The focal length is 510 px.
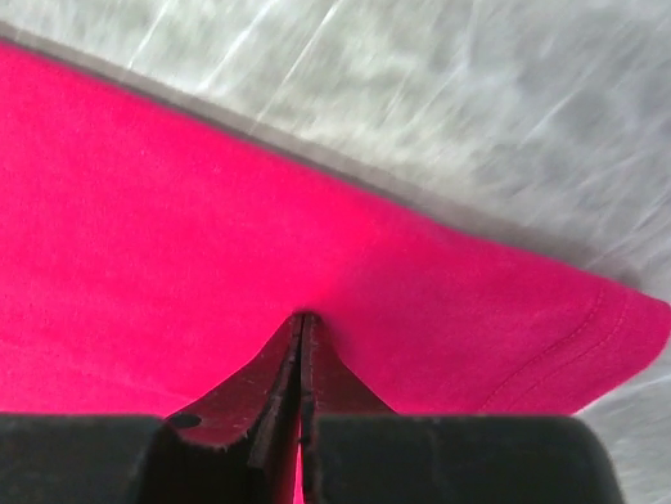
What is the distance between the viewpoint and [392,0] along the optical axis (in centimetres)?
11.0

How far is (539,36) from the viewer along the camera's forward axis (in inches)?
4.42

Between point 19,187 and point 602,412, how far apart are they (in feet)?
0.606

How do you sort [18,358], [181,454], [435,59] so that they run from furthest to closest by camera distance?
[18,358]
[435,59]
[181,454]

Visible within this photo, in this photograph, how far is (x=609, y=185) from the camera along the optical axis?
127mm

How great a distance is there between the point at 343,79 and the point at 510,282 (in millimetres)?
68

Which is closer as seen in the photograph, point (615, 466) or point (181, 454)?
point (181, 454)

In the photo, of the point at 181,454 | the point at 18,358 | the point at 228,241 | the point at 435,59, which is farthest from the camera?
the point at 18,358

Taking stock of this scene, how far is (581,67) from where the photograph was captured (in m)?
0.115

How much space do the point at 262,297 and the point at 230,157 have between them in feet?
0.137

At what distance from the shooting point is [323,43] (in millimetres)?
115

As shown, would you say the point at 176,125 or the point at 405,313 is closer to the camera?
the point at 176,125

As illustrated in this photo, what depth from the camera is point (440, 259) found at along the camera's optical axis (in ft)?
0.441

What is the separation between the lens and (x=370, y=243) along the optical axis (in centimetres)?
13.4

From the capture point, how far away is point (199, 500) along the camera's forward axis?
0.143ft

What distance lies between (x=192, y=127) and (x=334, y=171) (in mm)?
37

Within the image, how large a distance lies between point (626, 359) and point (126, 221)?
146 millimetres

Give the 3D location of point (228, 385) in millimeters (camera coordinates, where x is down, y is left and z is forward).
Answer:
(25, 20, 93)

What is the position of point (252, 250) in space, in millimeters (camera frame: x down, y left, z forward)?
(0, 23, 137)

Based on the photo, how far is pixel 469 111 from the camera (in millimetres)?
120

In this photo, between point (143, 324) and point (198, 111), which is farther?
point (143, 324)

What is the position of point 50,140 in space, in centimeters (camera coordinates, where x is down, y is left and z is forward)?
(-2.8, 7.2, 12.5)

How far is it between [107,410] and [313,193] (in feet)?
0.364
